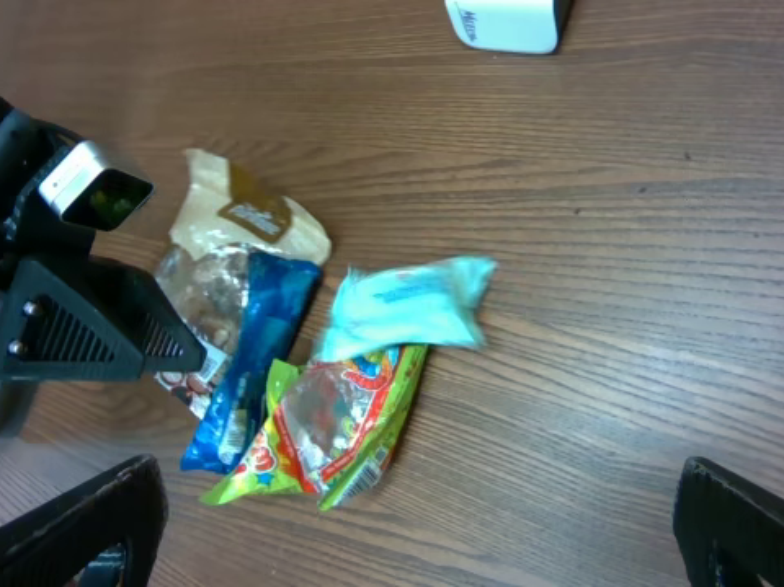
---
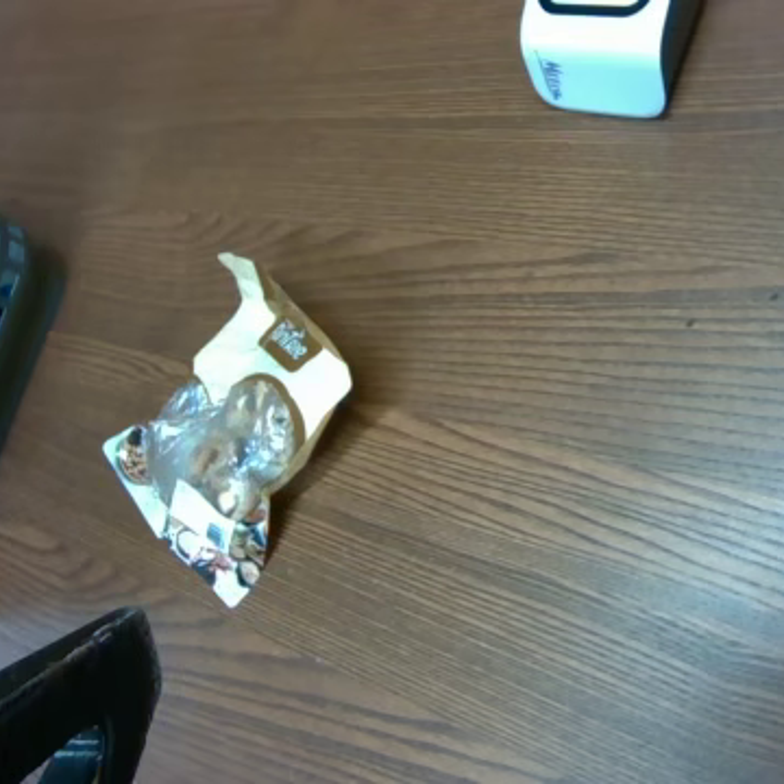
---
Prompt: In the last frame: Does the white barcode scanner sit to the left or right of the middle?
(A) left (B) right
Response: B

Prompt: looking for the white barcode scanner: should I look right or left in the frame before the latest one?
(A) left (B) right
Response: B

